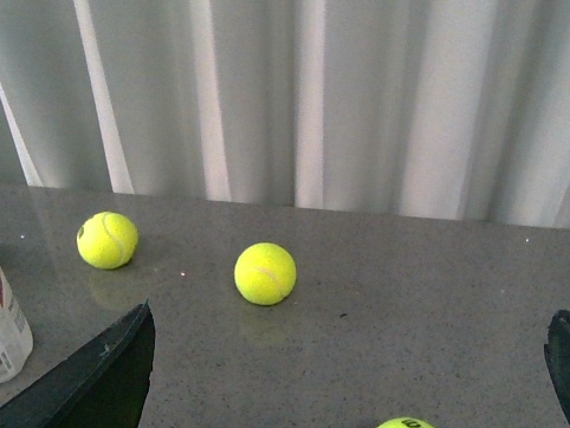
measured depth of the white curtain at pixel <315, 54>:
0.595 metres.
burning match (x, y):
Not visible.
est. distance pixel <459, 420> to pixel <362, 131>:
0.394 metres.
pixel <389, 292> to pixel <0, 121> dist:
0.632 metres.
